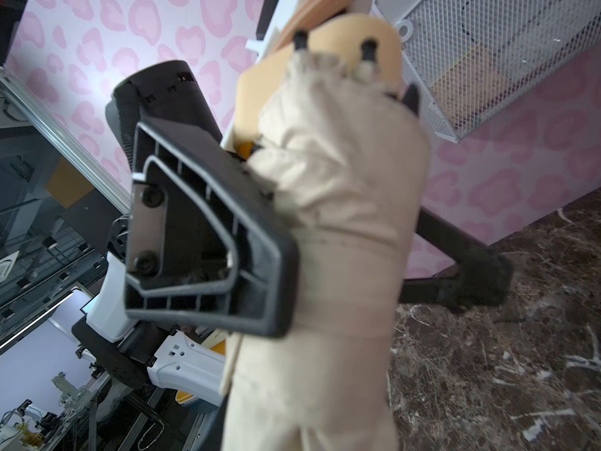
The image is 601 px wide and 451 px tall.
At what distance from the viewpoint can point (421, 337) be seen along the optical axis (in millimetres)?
456

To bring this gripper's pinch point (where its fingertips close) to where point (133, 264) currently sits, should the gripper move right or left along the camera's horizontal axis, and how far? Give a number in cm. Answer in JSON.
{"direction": "left", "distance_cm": 5.4}

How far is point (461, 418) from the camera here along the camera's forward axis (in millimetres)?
71

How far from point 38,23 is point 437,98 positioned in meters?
0.783

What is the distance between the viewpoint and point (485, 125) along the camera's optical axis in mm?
471

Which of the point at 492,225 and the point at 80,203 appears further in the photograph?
the point at 80,203

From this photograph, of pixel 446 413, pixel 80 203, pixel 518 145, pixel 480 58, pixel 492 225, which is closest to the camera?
pixel 446 413

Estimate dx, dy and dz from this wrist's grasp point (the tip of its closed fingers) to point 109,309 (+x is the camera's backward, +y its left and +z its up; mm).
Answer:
(-180, 220, -39)

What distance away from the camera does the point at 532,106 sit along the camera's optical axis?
0.452 metres

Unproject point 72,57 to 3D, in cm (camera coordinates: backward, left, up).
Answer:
(-50.3, 49.0, 33.6)

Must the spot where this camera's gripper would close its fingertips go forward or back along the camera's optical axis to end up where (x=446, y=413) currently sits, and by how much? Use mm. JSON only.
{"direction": "back", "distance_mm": 17}

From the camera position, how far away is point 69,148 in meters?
0.557

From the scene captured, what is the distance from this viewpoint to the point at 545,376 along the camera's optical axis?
31.7 centimetres

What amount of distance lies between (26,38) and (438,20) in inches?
31.28

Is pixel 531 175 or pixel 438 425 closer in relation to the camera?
pixel 438 425

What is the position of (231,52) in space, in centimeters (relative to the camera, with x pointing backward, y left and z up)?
(-46.6, 13.1, 30.2)

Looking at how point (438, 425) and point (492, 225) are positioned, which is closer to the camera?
point (438, 425)

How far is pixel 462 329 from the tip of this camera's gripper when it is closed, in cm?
42.8

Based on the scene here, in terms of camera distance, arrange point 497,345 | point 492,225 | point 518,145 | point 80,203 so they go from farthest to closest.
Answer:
1. point 80,203
2. point 492,225
3. point 518,145
4. point 497,345

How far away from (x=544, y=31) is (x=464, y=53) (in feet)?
0.279

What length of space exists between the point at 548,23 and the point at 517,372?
1.304 feet

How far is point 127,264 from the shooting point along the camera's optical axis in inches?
3.19

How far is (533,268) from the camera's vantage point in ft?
1.371

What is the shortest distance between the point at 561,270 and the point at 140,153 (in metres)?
0.532

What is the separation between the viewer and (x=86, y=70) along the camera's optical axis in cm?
51.0

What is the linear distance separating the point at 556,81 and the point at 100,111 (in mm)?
865

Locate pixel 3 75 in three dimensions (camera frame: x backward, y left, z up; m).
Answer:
(-0.511, 0.662, 0.312)
